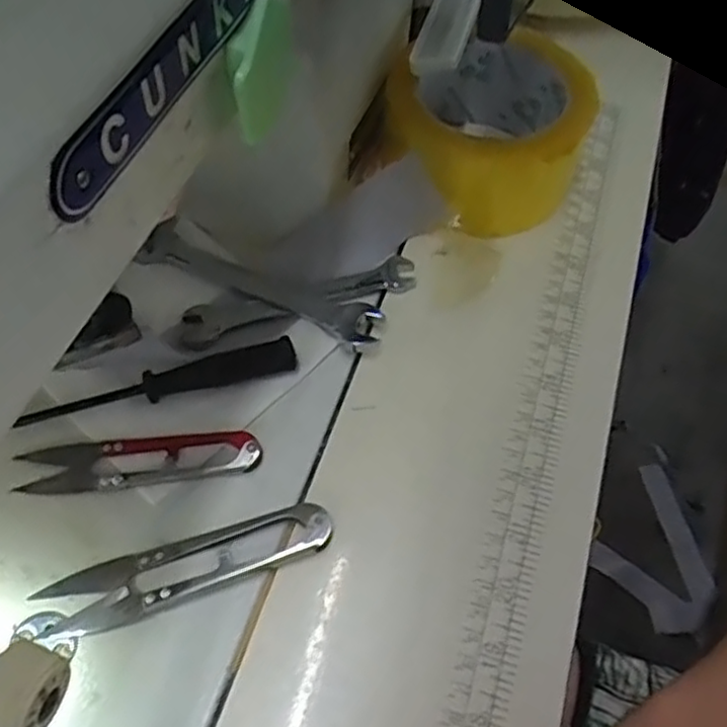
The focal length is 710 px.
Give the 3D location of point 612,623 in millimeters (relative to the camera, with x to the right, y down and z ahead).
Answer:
(332, 347, 952)

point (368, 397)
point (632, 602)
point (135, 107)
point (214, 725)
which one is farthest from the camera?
point (632, 602)

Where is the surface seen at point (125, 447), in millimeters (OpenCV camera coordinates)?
(-105, 37, 313)

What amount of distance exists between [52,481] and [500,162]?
0.848ft

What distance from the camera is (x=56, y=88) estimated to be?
0.151m

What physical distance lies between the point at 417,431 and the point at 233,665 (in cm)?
12.4

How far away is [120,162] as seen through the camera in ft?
0.570

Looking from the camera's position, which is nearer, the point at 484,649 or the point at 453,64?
the point at 484,649

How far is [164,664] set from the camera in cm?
27.3

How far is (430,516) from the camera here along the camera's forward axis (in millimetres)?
305

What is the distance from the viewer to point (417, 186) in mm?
362

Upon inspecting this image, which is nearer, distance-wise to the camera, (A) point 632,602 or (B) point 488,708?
(B) point 488,708

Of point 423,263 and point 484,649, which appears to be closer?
point 484,649

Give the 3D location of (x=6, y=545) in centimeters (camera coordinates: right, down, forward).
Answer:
(-14.5, 7.4, 29.1)

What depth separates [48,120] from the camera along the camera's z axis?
0.487 feet

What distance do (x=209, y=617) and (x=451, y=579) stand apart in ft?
0.324

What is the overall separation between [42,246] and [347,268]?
21.9cm

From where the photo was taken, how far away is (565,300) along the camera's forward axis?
366 millimetres

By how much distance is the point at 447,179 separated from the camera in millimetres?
371

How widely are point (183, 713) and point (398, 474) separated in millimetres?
125

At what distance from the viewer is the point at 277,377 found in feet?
1.100

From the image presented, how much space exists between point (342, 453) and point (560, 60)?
264mm

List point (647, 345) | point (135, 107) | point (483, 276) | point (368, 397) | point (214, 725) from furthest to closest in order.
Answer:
point (647, 345) → point (483, 276) → point (368, 397) → point (214, 725) → point (135, 107)
